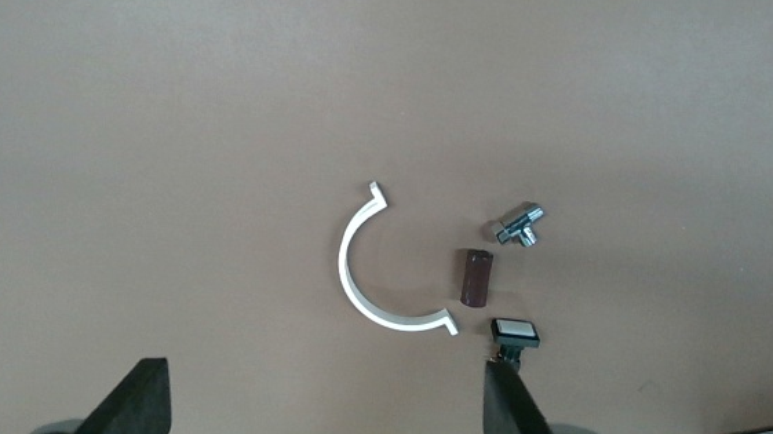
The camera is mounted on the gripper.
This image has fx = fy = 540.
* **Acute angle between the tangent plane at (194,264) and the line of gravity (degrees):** 90
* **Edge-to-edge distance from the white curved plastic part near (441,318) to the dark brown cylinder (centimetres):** 2.0
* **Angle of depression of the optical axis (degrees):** 75
